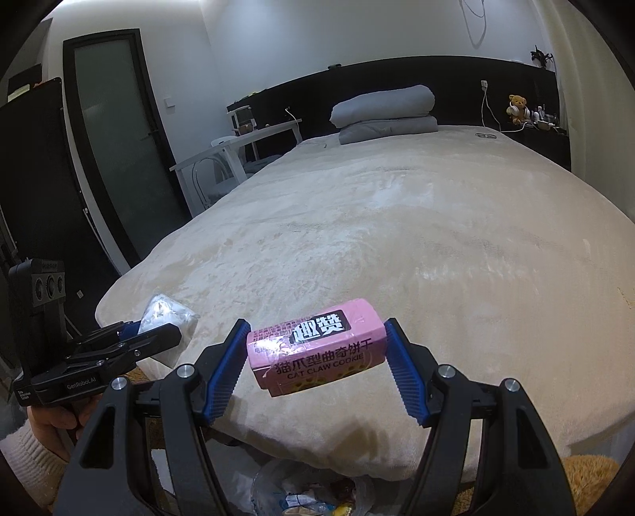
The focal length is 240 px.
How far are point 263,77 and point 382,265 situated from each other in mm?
2275

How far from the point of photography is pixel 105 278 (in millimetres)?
950

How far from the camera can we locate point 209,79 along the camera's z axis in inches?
65.43

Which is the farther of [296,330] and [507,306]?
[507,306]

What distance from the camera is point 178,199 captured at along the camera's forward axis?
61.69 inches

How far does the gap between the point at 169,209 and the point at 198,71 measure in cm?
136.5

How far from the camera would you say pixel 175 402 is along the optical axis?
58mm

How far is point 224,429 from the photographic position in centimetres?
25.8

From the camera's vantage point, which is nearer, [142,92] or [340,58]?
[142,92]

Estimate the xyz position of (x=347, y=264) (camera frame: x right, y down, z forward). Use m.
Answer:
(0.048, 0.001, 0.351)

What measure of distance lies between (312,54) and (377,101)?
35.10 inches

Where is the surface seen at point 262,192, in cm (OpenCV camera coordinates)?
(-18.0, -24.7, 81.5)

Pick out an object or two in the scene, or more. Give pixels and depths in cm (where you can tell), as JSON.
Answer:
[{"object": "pink cookie box", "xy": [318, 347], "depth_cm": 10.2}, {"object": "trash bag", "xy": [310, 500]}]

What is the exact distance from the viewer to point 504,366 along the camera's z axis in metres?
0.172

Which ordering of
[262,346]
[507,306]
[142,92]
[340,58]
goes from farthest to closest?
[340,58], [142,92], [507,306], [262,346]

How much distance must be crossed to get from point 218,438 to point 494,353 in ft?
2.146

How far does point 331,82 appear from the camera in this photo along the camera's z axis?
1576 millimetres

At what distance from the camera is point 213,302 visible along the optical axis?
386 millimetres
